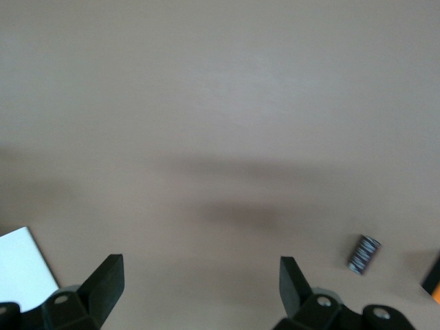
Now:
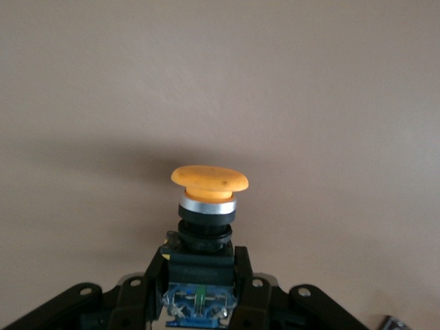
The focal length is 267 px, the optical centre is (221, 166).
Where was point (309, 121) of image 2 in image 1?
[281, 106]
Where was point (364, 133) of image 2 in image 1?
[321, 108]
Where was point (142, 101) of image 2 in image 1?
[185, 108]
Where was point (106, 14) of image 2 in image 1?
[164, 68]
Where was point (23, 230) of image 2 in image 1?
[135, 181]
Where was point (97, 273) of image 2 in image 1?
[171, 204]
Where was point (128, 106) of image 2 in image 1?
[178, 112]
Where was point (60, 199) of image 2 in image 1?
[151, 164]
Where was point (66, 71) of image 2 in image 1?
[148, 99]
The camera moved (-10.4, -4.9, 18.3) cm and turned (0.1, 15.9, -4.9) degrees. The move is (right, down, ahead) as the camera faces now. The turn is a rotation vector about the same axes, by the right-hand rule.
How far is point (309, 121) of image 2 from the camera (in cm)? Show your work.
Match in image 1: (281, 106)
Lens distortion: small
Corrected for the turn = (281, 106) rotated by (-0.1, -15.9, 4.9) degrees = (211, 110)
Disparity in x = 211 − 309 = -98 px
Pixels from centre = 211 − 221 = -10 px
Depth = (focal length × move right − pixels from centre × move ahead) ÷ disparity = (267 × (-10.4) − (-10) × 18.3) ÷ (-98) = (-2776.8 − (-183)) ÷ (-98) = -2593.8 ÷ (-98) = 26.5 cm
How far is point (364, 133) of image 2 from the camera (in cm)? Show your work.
Match in image 1: (321, 108)
Lens distortion: small
Corrected for the turn = (321, 108) rotated by (-0.1, -15.9, 4.9) degrees = (247, 117)
Disparity in x = 247 − 364 = -117 px
Pixels from centre = 247 − 221 = 26 px
Depth = (focal length × move right − pixels from centre × move ahead) ÷ disparity = (267 × (-10.4) − 26 × 18.3) ÷ (-117) = (-2776.8 − 475.8) ÷ (-117) = -3252.6 ÷ (-117) = 27.8 cm
